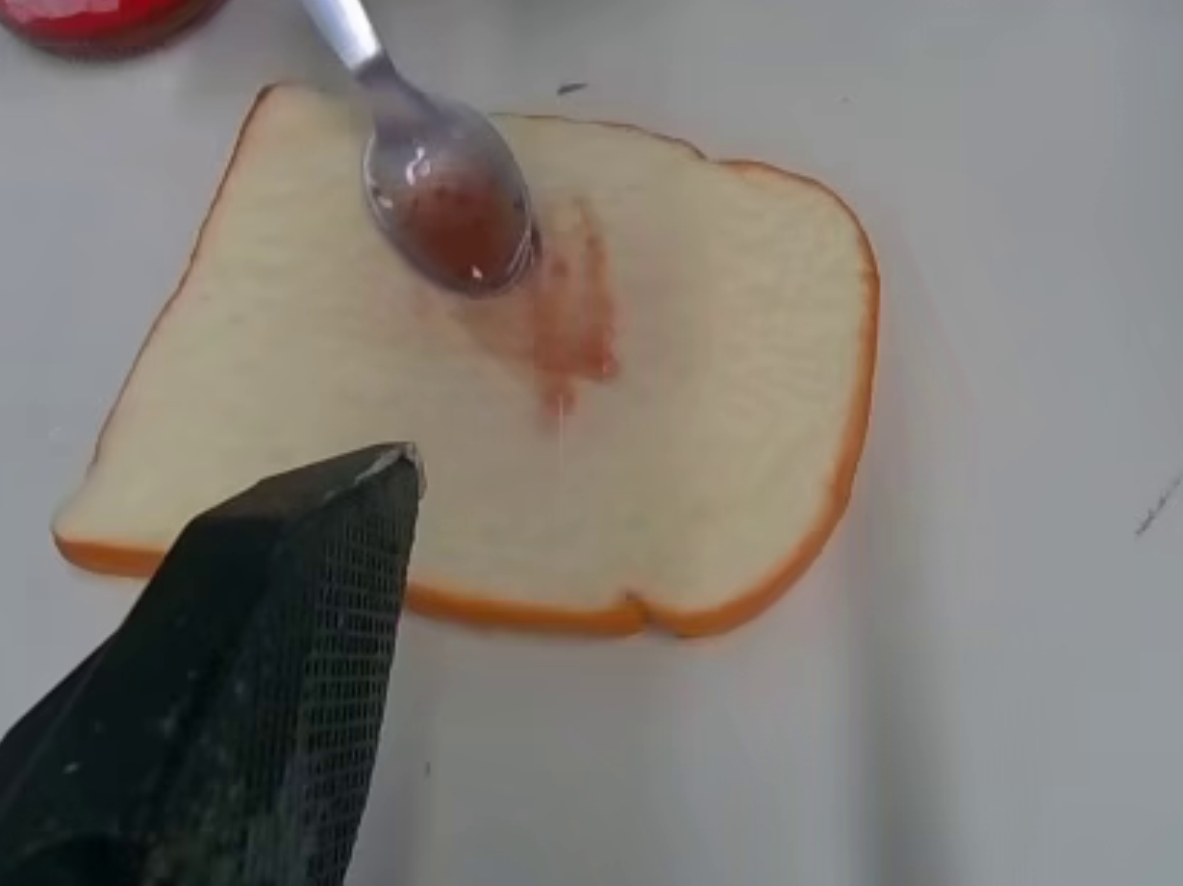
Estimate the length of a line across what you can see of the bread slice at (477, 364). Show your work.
Real size: about 14.0 cm
Endpoints: (158, 322), (870, 416)
Size in pixels = sqrt((870 - 158)^2 + (416 - 322)^2) = 718 px
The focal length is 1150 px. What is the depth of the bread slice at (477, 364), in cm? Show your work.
Distance from the camera = focal length * real size / size in pixels = 1150 * 14.0 / 718 = 22.4 cm
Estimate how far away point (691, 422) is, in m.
0.21
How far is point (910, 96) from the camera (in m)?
0.26
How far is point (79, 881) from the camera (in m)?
0.06
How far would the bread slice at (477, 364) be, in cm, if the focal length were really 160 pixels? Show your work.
Distance from the camera = focal length * real size / size in pixels = 160 * 14.0 / 718 = 3.1 cm
